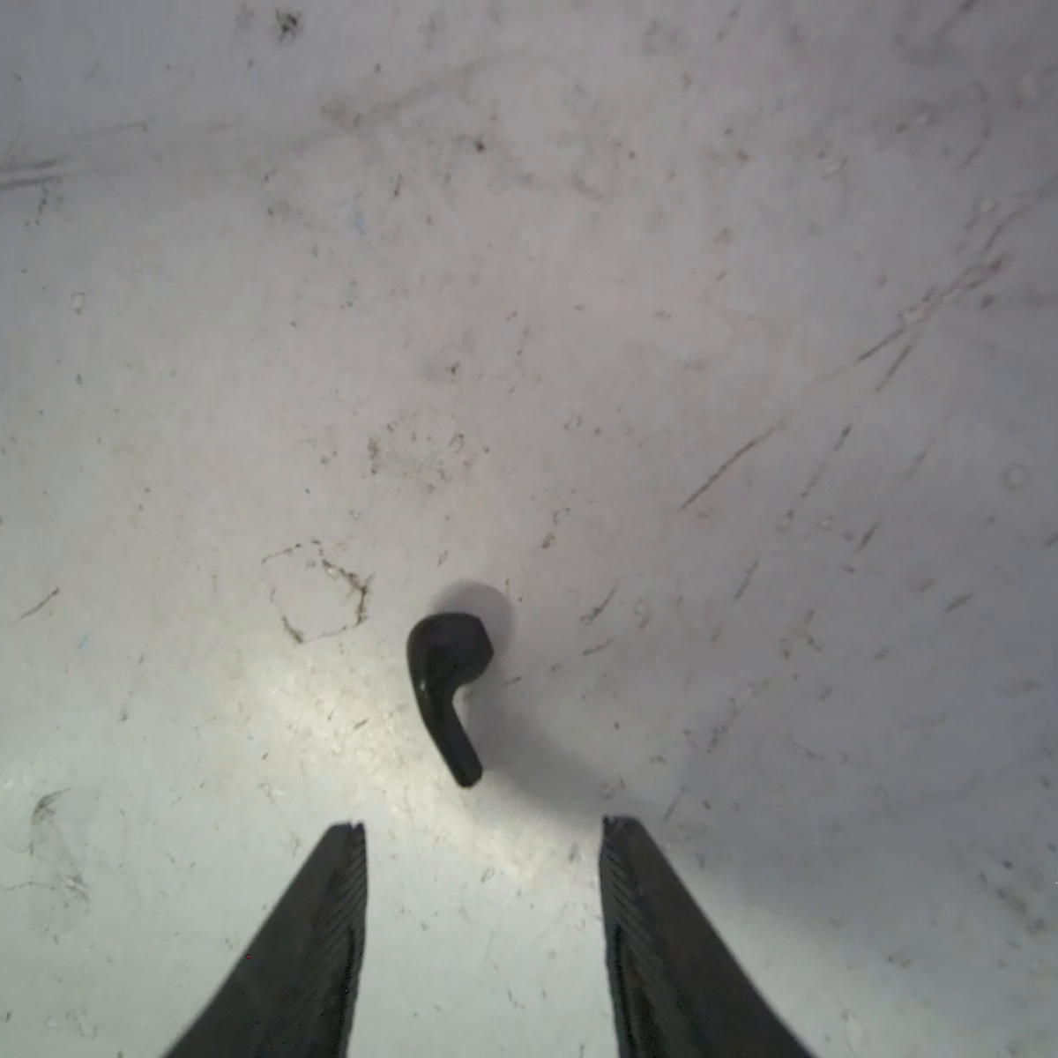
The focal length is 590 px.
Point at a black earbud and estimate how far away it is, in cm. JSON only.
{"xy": [448, 648], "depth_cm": 11.0}
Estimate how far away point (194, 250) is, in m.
0.13
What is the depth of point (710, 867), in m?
0.11
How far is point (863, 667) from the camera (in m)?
0.10
